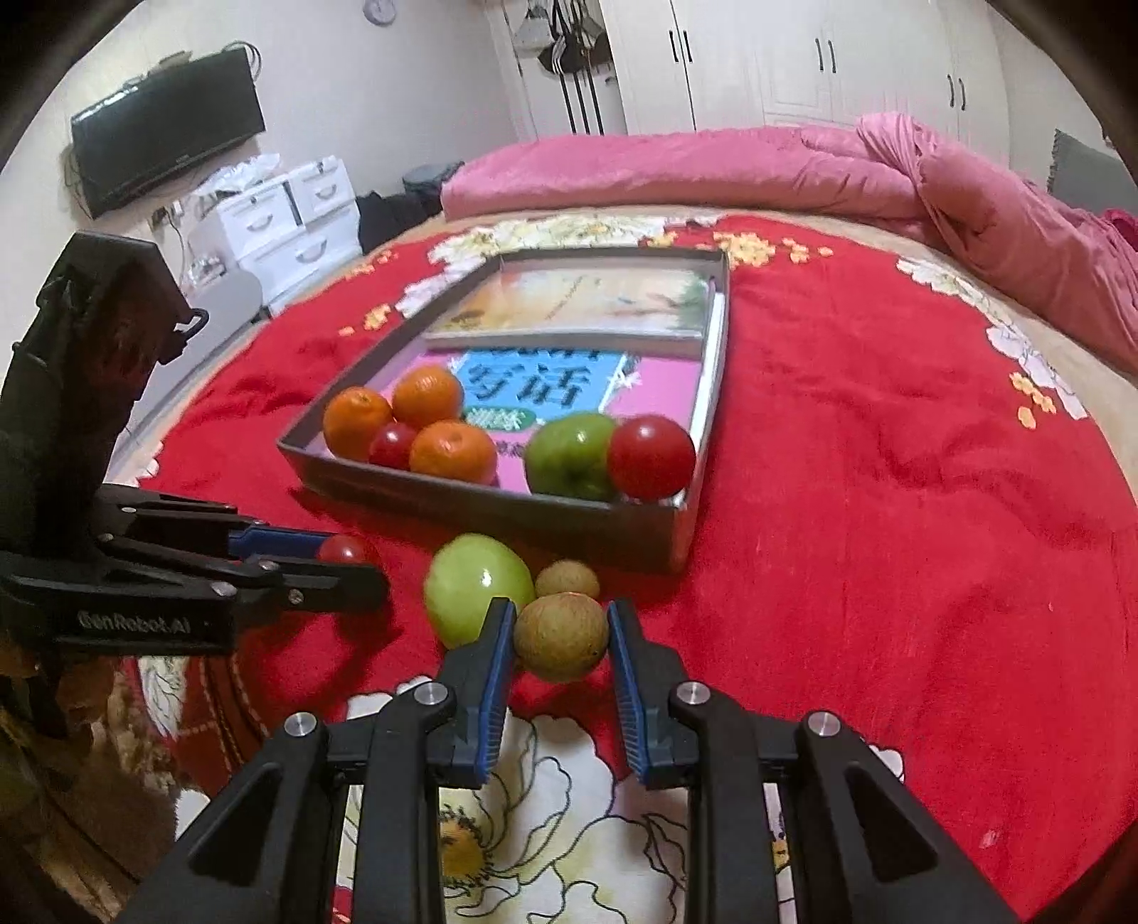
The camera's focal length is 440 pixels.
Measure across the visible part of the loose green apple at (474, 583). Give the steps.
True size ≈ 3.9 cm
Edge pixels: (427, 613), (519, 556)
Apparent size = √((519 - 427)² + (613 - 556)²) = 108 px
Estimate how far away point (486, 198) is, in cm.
69.3
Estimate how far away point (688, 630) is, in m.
0.141
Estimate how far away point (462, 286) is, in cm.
35.2
